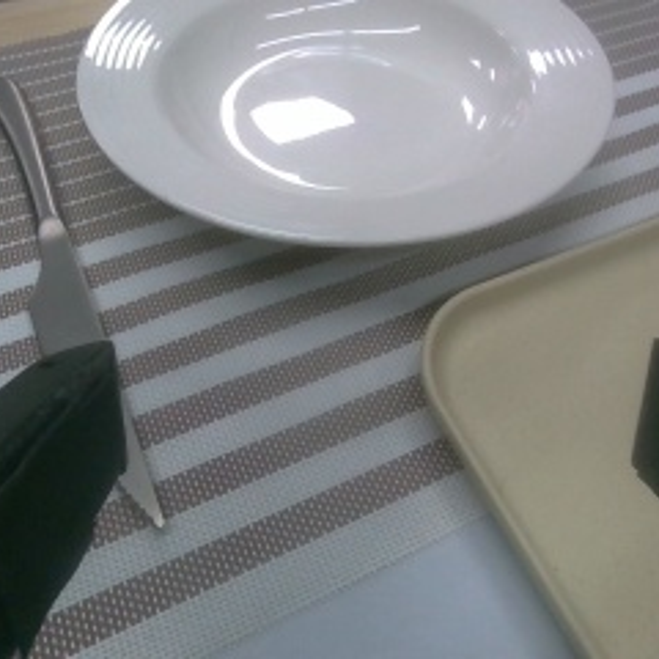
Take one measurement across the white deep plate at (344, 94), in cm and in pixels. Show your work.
Real span ≈ 19.0 cm
Edge pixels: (86, 123), (608, 123)
Span in the image = 608 - 86 = 522 px
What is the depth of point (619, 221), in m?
0.236
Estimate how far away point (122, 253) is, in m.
0.221
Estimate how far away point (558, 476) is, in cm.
17.6
